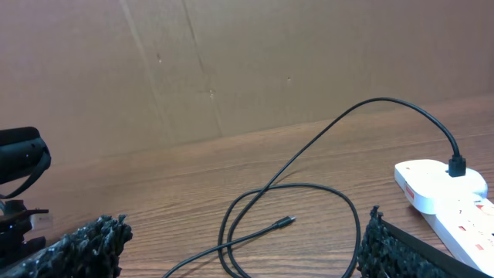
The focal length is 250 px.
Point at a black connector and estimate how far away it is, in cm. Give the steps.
Pixel: (457, 170)
Edge pixels: (457, 155), (457, 176)
Apparent size = 176 - 155 = 21 px
Physical size ~ 2.3 cm
Distance = focal length * physical size / apparent size = 250 * 2.3 / 21 = 27.4 cm
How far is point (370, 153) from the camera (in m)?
0.44
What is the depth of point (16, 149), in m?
0.33
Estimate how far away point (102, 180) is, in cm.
60.0
